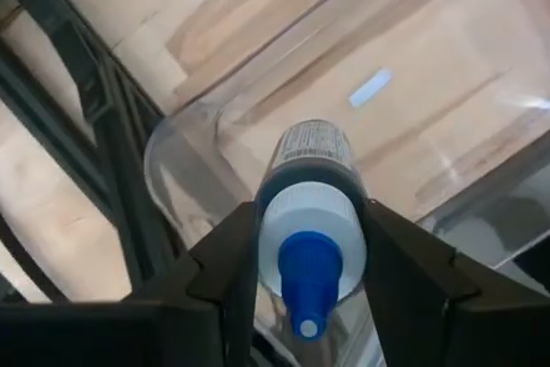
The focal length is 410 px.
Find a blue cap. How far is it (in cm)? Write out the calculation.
Position in the image: (309, 255)
Opposite edges: (310, 231), (310, 338)
Size in pixels = 338 - 231 = 107 px
True size ≈ 2.3 cm
Depth = focal length * true size / size in pixels = 410 * 2.3 / 107 = 8.8 cm
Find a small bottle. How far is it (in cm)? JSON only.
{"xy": [312, 194], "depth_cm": 9.9}
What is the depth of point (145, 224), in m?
0.188
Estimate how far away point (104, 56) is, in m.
0.262
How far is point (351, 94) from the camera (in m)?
0.288
